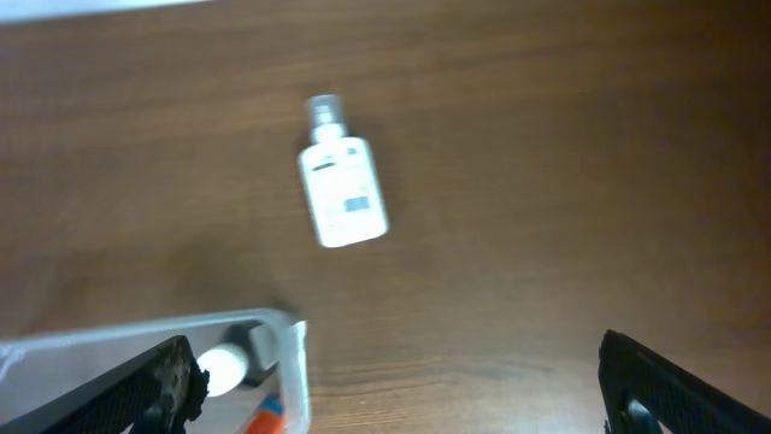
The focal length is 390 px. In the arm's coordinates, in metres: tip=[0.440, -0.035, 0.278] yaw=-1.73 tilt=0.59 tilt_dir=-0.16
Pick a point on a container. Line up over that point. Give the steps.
Container: pixel (49, 362)
Going straight down, the gripper lands at: (382, 299)
Offset right in the picture ≈ -0.318 m
Offset up in the picture ≈ -0.062 m
Picture right, in the arm's axes = (cos(yaw), sin(yaw)) = (cos(-1.73), sin(-1.73)) = (-0.159, -0.987)
Picture up, in the arm's axes = (-sin(yaw), cos(yaw)) = (0.987, -0.159)
Move = offset right · picture right + offset up · picture up = -0.318 · (-0.159, -0.987) + (-0.062) · (0.987, -0.159) = (-0.011, 0.324) m
Goal = tip + move = (0.440, -0.035) + (-0.011, 0.324) = (0.429, 0.289) m
Distance to move = √((-0.011)² + 0.324²) = 0.324 m
Lined up to begin with (within 0.02 m)? 0.324 ≥ 0.02, so no
